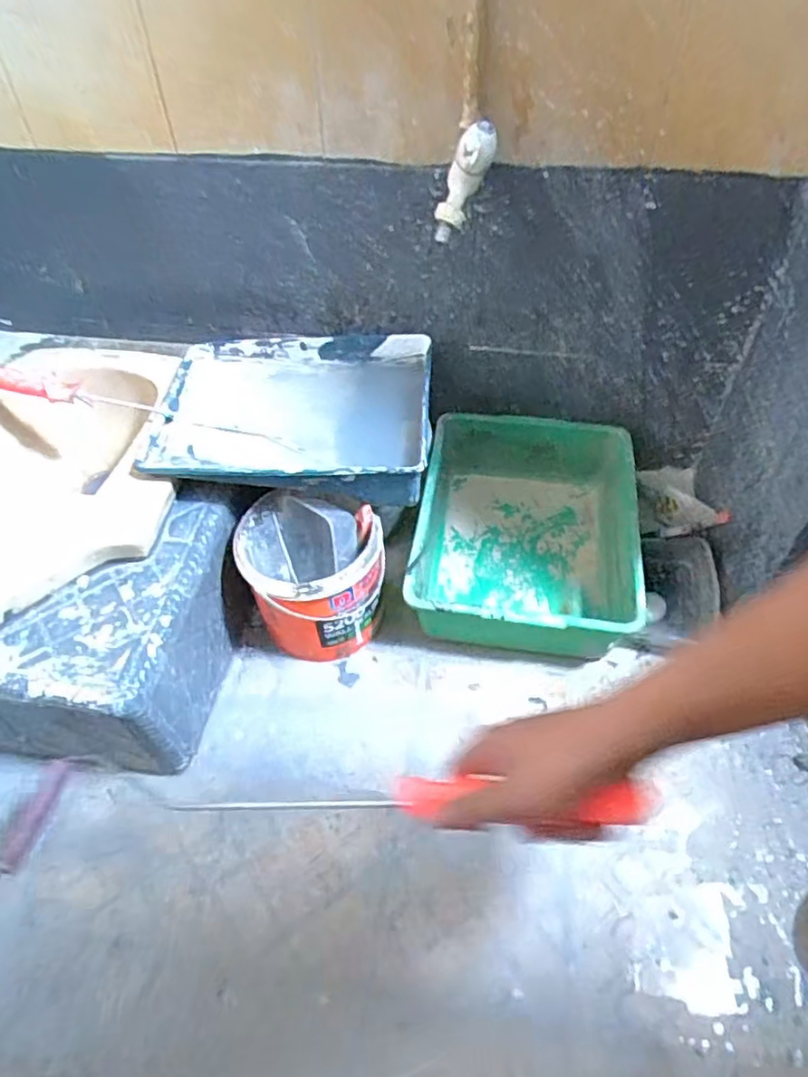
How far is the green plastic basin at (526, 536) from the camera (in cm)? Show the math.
Edges: (527, 417), (527, 653)
Real size ≈ 35.8 cm
Apparent size = 653 − 417 = 236 px
Focal length ≈ 630 px
Distance from the camera = focal length × real size / apparent size = 630 × 35.8 / 236 = 95.6 cm
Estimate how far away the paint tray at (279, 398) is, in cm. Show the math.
Edges: (151, 425), (431, 423)
Real size ≈ 38.3 cm
Apparent size = √((431 − 151)² + (425 − 423)²) = 280 px
Distance from the camera = focal length × real size / apparent size = 630 × 38.3 / 280 = 86.2 cm
